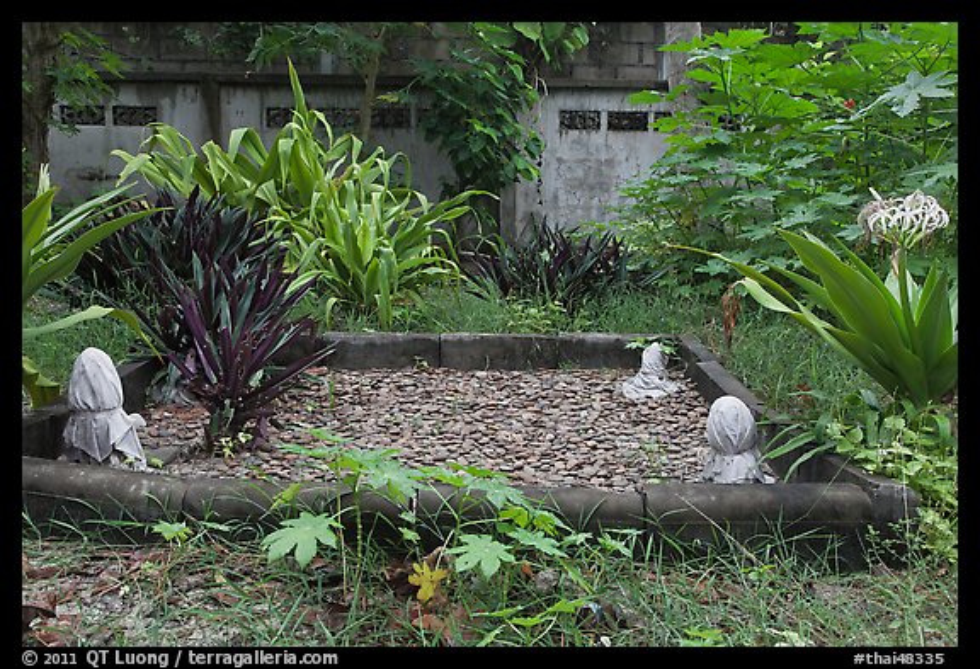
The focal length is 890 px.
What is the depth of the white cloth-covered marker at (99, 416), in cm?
244.7
